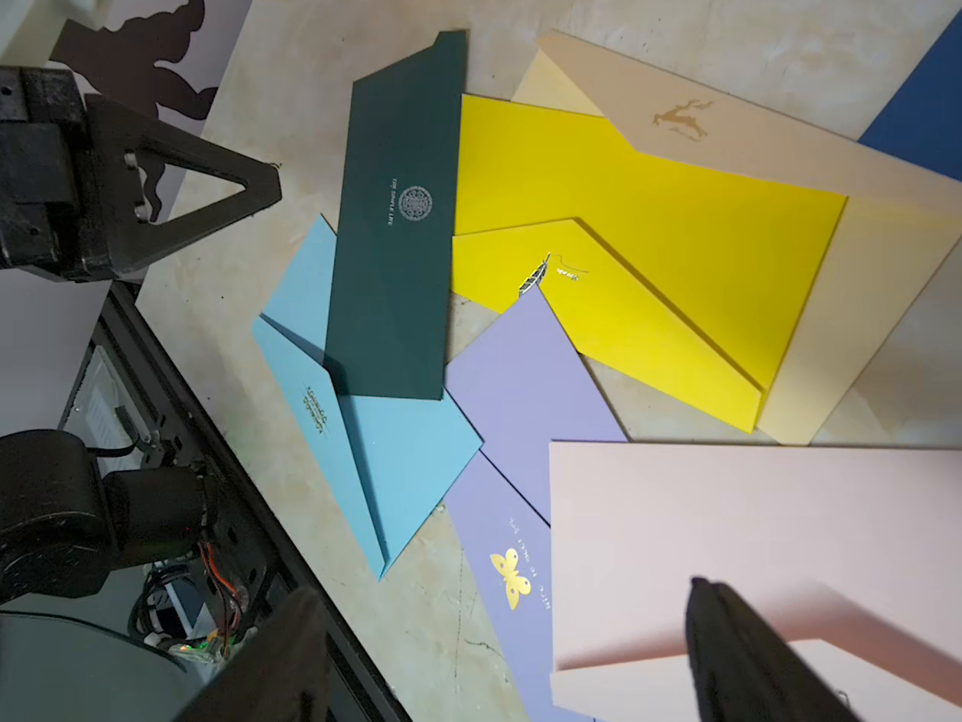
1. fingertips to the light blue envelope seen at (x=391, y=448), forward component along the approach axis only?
18.9 centimeters
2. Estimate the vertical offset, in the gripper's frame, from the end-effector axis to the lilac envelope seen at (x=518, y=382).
6.2 centimeters down
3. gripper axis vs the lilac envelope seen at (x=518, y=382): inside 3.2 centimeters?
nope
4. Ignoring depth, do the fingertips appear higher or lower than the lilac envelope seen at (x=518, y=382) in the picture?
lower
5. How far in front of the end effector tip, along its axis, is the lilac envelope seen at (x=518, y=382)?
17.1 centimeters
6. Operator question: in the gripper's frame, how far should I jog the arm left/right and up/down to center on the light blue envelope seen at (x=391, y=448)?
7.5 centimeters to the left, 12.0 centimeters down
